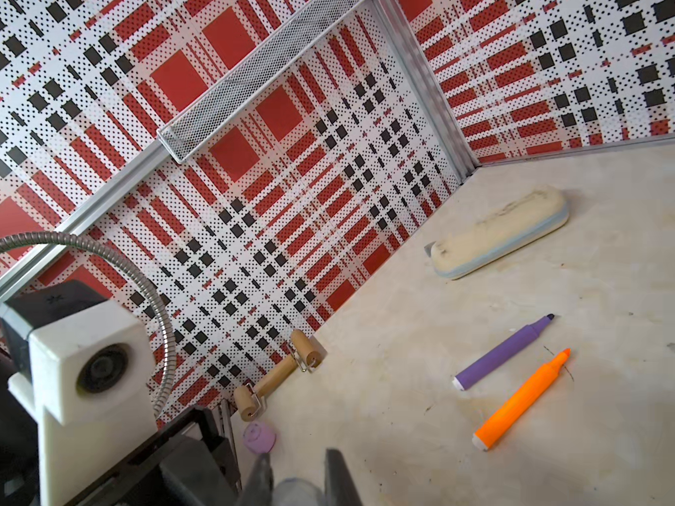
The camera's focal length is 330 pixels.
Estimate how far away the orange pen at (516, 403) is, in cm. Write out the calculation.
Real size ≈ 12.4 cm
Edge pixels: (476, 447), (568, 349)
Size in the image = √((568 - 476)² + (447 - 349)²) = 134 px
Depth = focal length · real size / size in the image = 330 · 12.4 / 134 = 30.5 cm
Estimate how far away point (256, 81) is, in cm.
57.3
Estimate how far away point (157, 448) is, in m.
0.17
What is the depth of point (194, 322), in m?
0.67
